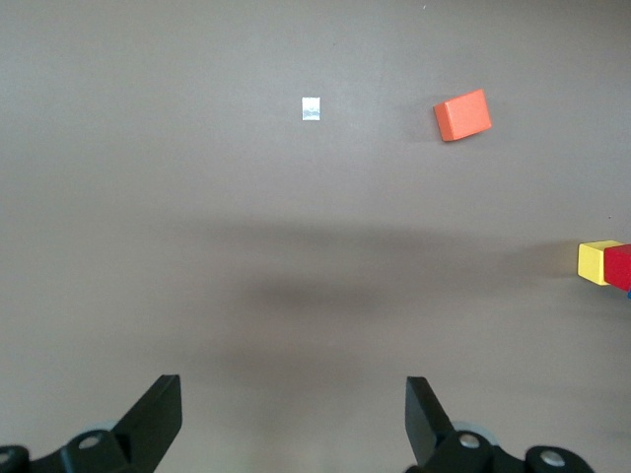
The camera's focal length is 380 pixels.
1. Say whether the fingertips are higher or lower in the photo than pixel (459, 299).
Lower.
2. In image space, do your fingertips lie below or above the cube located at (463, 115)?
Below.
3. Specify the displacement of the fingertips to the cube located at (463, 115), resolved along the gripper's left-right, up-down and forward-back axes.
19.0 cm to the right, then 19.0 cm up, then 32.7 cm forward.
